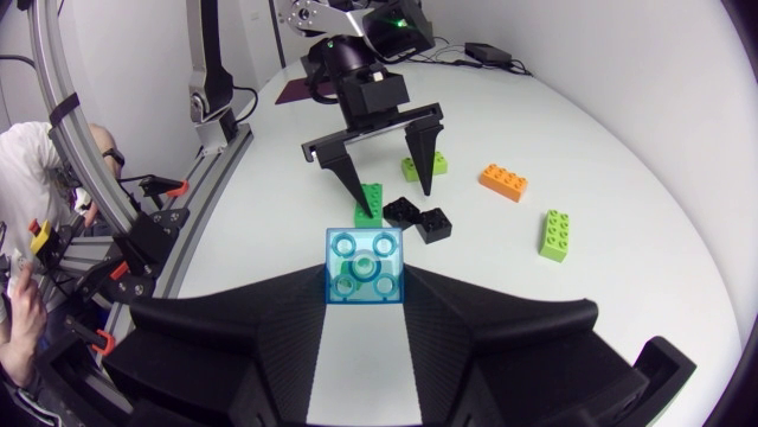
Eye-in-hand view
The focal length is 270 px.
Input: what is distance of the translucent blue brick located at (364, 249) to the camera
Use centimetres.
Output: 10.8 centimetres.
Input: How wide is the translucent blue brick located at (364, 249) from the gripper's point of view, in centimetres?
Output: 3.0 centimetres.
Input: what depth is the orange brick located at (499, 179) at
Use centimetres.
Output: 33.5 centimetres.
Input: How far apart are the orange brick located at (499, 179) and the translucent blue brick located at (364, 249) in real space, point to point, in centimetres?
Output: 29.2 centimetres.
